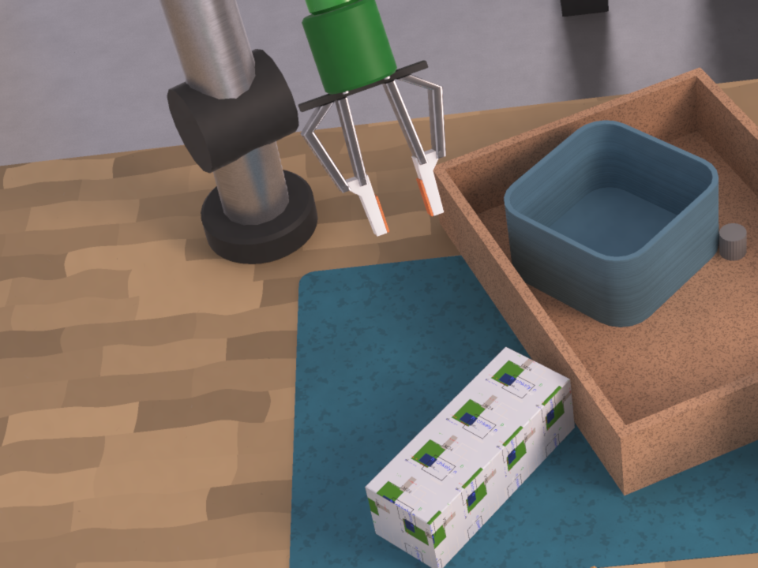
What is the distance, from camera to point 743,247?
163.4 centimetres

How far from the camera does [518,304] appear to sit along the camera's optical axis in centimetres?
156.5

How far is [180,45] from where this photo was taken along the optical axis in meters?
1.604

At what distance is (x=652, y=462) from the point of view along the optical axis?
1448mm

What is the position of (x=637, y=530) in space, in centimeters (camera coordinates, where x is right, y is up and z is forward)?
(21.6, -20.6, 143.4)

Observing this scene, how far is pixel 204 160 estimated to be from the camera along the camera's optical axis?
1659 mm

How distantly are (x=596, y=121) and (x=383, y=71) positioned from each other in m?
0.461

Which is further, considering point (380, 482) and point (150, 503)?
point (150, 503)

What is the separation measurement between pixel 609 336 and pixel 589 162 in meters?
0.206

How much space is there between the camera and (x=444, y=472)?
4.670ft

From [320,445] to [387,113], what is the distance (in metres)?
1.475

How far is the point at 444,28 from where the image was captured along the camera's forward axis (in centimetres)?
311.2

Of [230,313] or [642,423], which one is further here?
[230,313]

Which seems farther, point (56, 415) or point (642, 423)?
point (56, 415)

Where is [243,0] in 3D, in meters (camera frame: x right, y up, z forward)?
(-0.258, 0.541, 3.268)

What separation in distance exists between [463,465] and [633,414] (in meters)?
0.186

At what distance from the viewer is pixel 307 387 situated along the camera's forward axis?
5.264 ft
